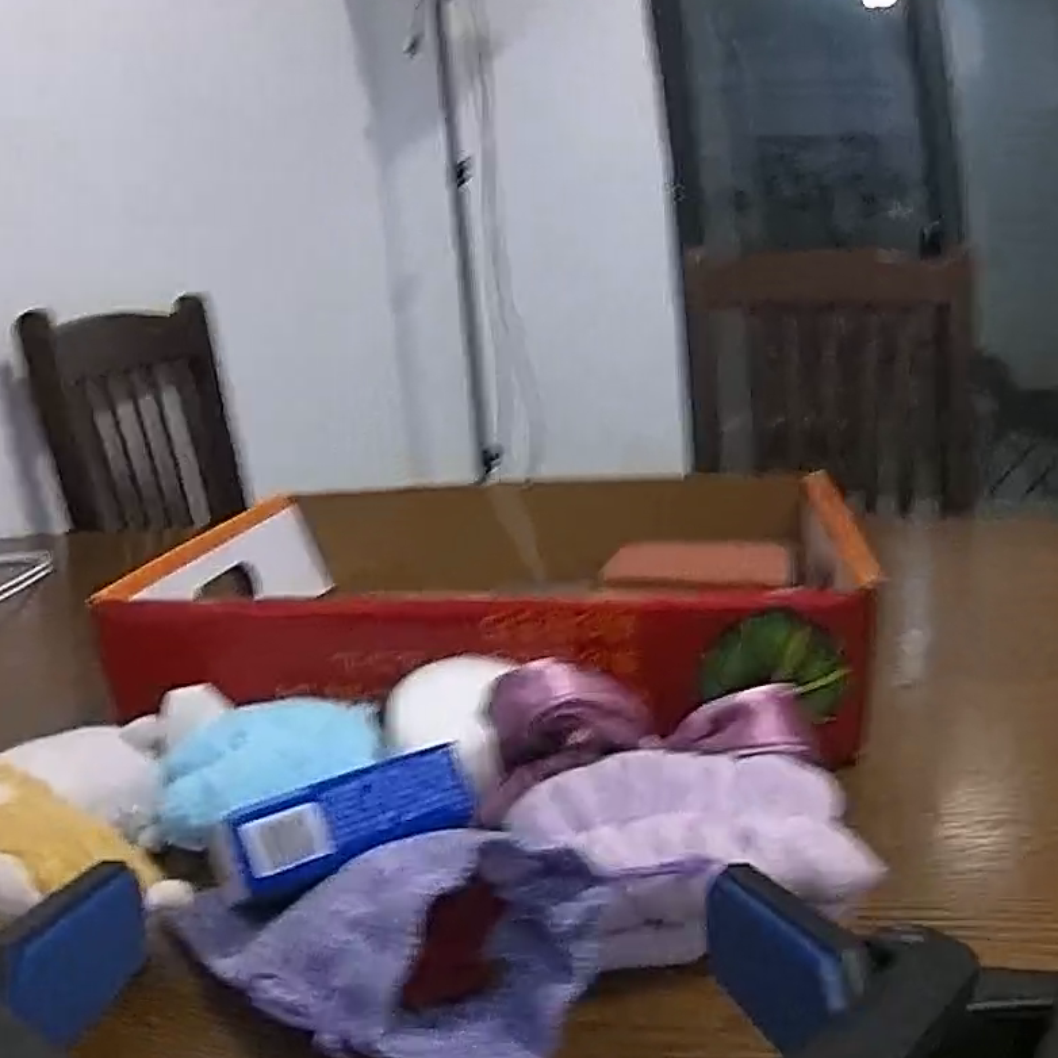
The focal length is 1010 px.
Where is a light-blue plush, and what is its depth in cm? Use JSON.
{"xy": [256, 752], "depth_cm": 35.2}
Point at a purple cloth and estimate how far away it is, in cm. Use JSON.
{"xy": [330, 961], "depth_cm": 22.2}
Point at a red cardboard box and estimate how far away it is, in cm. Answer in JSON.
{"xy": [271, 631], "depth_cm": 40.6}
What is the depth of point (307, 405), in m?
1.715
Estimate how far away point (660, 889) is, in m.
0.252
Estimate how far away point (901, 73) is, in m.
1.690
